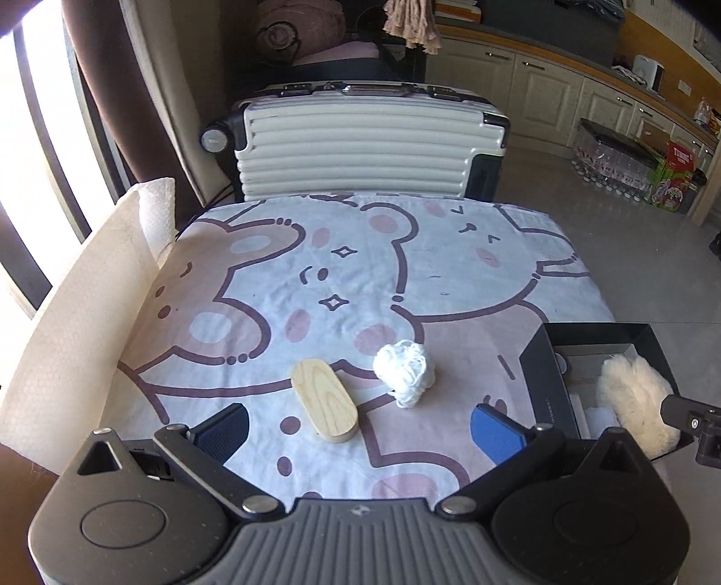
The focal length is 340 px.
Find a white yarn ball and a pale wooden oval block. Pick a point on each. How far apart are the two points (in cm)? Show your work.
White yarn ball: at (404, 374), depth: about 31.9 cm
Pale wooden oval block: at (326, 405), depth: about 31.9 cm
Offset across the image: about 8.2 cm
Depth offset = 31.9 - 31.9 = 0.0 cm
Straight-line distance = sqrt(offset across the image^2 + depth offset^2) = sqrt(8.2^2 + 0.0^2) = 8.2 cm
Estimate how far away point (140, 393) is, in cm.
35.2
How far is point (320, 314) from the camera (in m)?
0.417
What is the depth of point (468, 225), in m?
0.538
